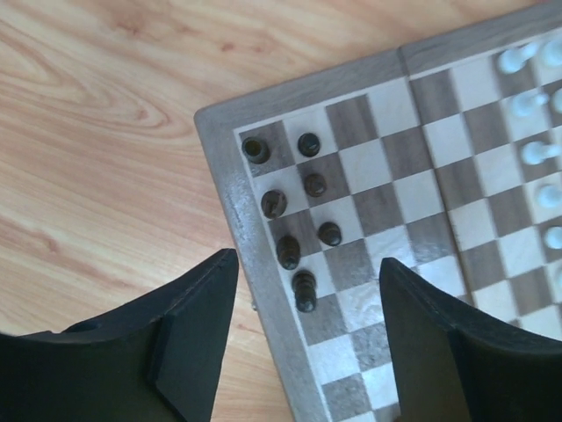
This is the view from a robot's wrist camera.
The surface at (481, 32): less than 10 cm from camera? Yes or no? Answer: No.
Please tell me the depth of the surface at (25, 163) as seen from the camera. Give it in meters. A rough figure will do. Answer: Roughly 0.28 m.
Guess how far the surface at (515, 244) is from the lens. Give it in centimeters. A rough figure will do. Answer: Its depth is about 26 cm.
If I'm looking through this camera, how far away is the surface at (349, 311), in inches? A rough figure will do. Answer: 10 in or so.
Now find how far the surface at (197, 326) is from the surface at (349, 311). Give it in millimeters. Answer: It's about 179 mm.
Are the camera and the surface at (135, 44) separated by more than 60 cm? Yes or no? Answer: No.
